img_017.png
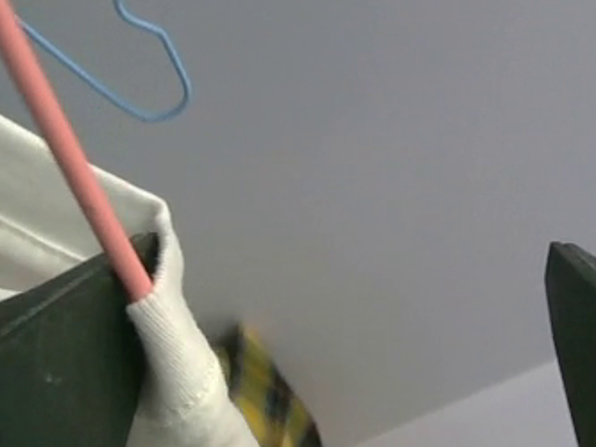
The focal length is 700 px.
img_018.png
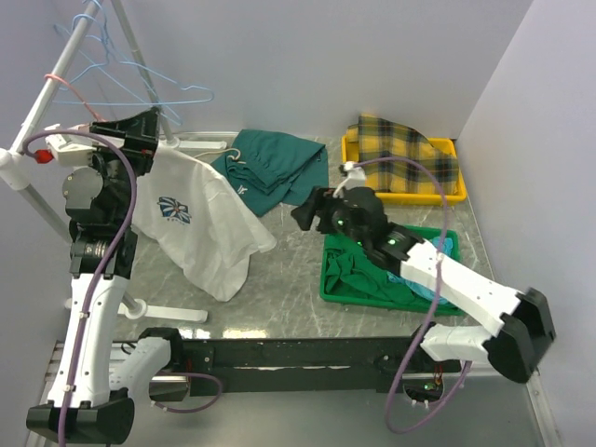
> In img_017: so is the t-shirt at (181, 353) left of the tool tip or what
Yes
